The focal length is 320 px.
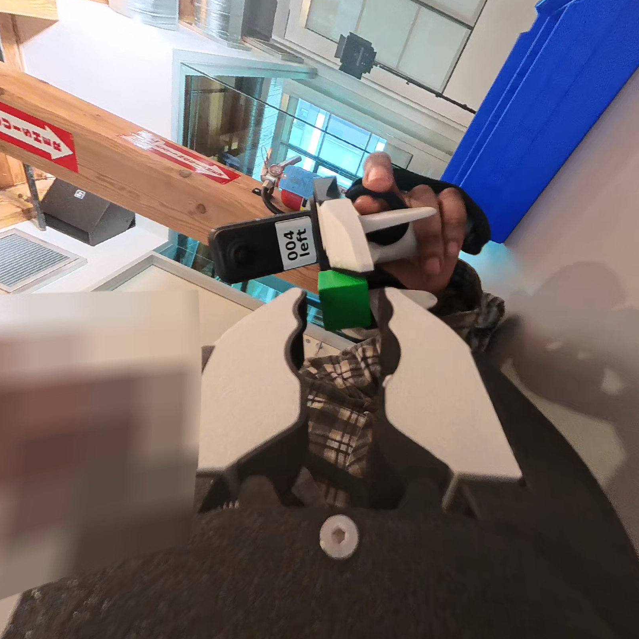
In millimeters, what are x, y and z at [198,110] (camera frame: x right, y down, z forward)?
(-1002, -1750, 2747)

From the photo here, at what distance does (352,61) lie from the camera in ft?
9.434

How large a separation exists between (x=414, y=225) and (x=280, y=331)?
0.143m

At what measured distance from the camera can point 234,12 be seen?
2.751 meters

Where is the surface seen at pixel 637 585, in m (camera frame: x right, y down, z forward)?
(0.048, 0.040, 0.045)

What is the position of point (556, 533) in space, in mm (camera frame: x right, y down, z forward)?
(40, 36, 51)

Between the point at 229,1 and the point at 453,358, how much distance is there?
12.250 ft

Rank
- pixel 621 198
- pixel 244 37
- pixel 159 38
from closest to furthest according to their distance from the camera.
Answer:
pixel 621 198
pixel 159 38
pixel 244 37

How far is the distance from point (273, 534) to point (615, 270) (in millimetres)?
317

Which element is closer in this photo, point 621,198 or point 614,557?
point 614,557

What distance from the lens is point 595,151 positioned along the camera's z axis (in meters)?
0.330

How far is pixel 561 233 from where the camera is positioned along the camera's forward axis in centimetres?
32.8

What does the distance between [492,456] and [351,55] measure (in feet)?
12.093

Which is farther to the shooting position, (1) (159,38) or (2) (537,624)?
(1) (159,38)

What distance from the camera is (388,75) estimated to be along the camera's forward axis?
404.6cm

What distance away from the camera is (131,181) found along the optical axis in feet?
2.911

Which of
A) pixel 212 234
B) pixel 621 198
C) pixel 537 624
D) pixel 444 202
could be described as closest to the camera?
pixel 537 624

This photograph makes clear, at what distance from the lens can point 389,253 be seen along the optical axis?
0.207m

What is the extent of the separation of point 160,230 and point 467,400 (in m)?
3.113

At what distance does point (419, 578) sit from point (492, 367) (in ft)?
0.187

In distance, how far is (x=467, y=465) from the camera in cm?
6.2

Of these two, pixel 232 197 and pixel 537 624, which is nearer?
pixel 537 624

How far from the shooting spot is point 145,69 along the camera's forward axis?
2.043 meters
